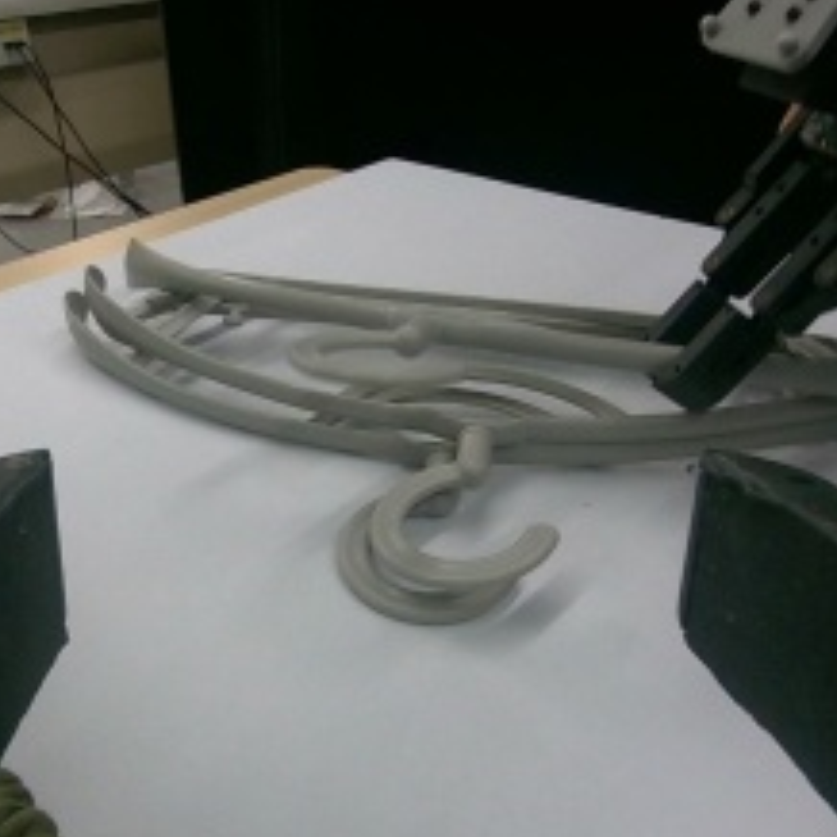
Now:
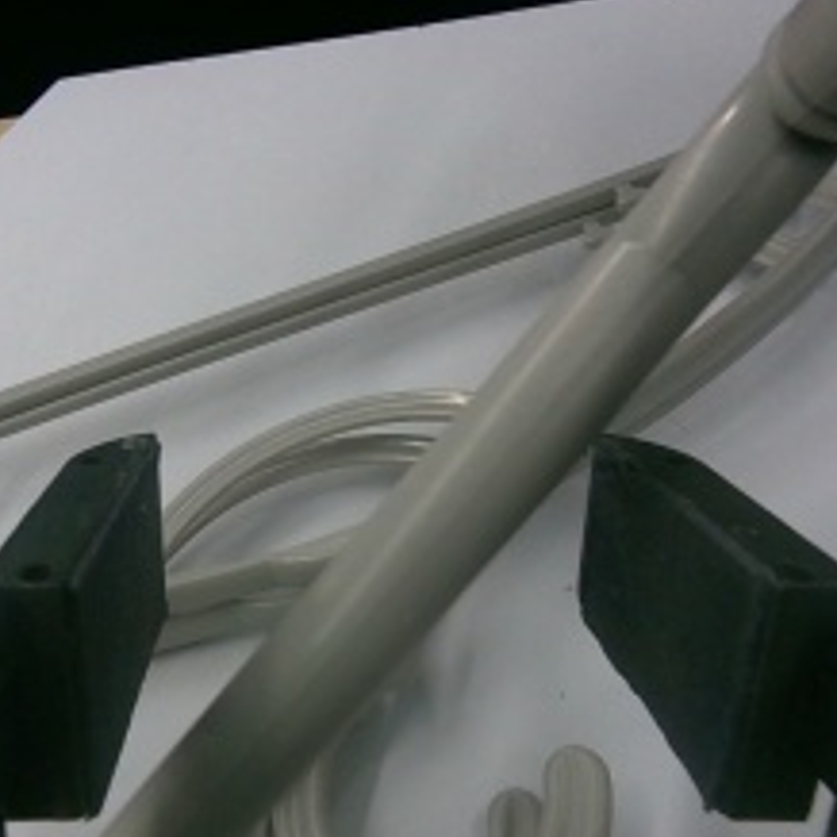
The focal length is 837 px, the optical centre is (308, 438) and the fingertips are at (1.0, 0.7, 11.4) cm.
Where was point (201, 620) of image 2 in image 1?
[366, 433]
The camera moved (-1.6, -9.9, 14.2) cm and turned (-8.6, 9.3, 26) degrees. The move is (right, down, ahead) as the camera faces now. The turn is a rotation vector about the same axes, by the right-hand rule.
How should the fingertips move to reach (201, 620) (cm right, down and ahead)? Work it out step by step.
In image 1: (366, 433)
Lens distortion: small
Corrected for the turn = (366, 433) rotated by (8.6, -9.3, -26) degrees = (197, 315)
Parallax in y = 315 - 620 = -305 px
Pixels from centre = 315 - 438 = -123 px
Depth = (focal length · move down - pixels from centre · move ahead) / parallax = (837 · (-9.9) - (-123) · 14.2) / (-305) = (-8286.3 - (-1746.6)) / (-305) = -6539.7 / (-305) = 21.4 cm
Right of the camera = (x - centre x) · depth / focal length = (201 - 308) · 21.4 / 837 = -2.7 cm
Down from the camera = (y - centre y) · depth / focal length = (620 - 438) · 21.4 / 837 = 4.7 cm
Offset = (right, down, depth) - fingertips = (-2.7, 4.7, 21.4) - (1.0, 0.7, 11.4) = (-3.7, 4.0, 10.0) cm
Is that point where the fingertips would close? no
